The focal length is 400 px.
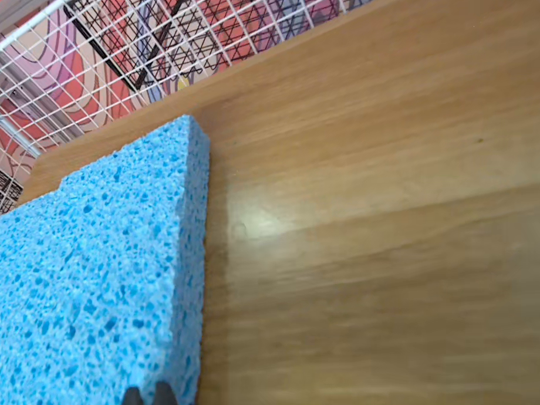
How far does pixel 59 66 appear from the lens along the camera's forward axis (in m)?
0.593

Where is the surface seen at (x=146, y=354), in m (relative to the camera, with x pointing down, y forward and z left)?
(0.037, 0.099, 0.032)

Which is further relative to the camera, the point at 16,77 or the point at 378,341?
the point at 16,77

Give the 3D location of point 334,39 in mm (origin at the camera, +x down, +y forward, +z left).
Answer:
(-61, 171, -24)

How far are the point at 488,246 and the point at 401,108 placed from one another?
0.156 feet

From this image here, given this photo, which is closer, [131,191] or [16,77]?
[131,191]

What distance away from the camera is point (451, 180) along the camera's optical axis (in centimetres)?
11.9

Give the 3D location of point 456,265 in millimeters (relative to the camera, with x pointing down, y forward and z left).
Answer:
(13, 107, -39)

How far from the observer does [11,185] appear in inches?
22.87

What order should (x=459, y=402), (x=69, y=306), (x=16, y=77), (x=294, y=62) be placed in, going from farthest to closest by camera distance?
(x=16, y=77), (x=294, y=62), (x=69, y=306), (x=459, y=402)

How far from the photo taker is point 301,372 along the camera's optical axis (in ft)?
0.344

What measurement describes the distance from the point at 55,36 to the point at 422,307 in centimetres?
62.9

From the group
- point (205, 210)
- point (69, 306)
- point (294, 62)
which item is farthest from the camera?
point (294, 62)

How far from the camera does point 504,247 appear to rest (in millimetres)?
106

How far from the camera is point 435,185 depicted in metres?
0.120

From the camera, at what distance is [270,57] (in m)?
0.182

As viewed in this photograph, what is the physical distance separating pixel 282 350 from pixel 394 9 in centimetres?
12.4

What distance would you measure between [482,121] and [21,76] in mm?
695

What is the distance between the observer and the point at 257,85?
17.5cm

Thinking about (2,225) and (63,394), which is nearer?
(63,394)

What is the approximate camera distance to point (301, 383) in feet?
0.340

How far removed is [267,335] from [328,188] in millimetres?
45

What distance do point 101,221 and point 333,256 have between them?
80 mm
